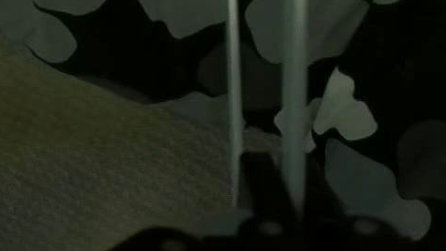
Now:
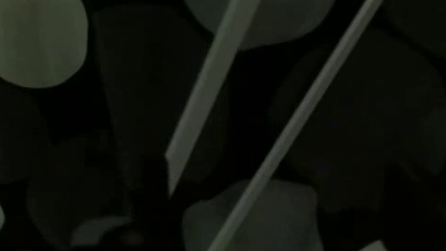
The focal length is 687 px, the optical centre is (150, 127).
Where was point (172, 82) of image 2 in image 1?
out of view
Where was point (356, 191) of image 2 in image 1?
out of view
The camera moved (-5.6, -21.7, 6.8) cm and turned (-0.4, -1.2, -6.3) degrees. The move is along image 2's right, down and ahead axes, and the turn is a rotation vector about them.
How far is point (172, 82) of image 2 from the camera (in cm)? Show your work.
Same point in image 1: out of view, so can't triangulate
Depth ~ 29.2 cm
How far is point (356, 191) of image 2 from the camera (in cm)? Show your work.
Same point in image 1: out of view, so can't triangulate
Depth ~ 30.5 cm
